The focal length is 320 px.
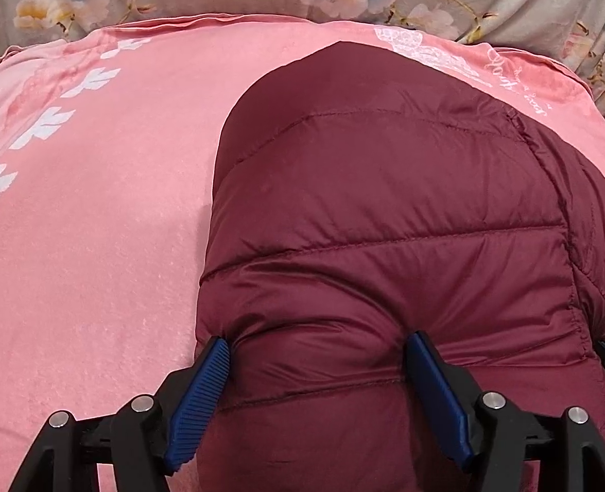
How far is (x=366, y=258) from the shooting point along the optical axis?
107 mm

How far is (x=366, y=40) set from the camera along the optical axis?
0.52 meters

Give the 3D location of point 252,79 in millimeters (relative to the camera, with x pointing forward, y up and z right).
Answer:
(381, 224, -69)

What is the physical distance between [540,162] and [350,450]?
0.16 meters

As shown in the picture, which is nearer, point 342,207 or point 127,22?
point 342,207

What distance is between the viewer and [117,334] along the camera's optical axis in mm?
162

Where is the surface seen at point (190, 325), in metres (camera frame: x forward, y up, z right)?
(0.167, -0.045, -0.063)

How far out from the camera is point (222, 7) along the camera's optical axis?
20.66 inches

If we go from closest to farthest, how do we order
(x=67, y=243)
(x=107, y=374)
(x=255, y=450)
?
(x=255, y=450)
(x=107, y=374)
(x=67, y=243)

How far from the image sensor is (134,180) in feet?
0.83

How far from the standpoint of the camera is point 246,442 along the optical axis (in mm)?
93

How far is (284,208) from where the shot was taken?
0.375ft

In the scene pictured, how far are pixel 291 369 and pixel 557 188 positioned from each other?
0.505 feet

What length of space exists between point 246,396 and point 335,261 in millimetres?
57

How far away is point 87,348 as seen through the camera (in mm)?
154

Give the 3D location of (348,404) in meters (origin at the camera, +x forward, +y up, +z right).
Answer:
(0.093, -0.051, 0.015)

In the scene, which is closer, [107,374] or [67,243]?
[107,374]

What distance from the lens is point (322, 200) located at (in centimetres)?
11.2

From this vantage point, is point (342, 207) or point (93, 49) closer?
point (342, 207)

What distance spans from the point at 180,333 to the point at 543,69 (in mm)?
886

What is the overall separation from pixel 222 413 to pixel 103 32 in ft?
2.71

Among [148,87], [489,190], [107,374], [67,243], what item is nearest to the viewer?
[489,190]

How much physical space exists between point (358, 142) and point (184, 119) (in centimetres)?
27.3
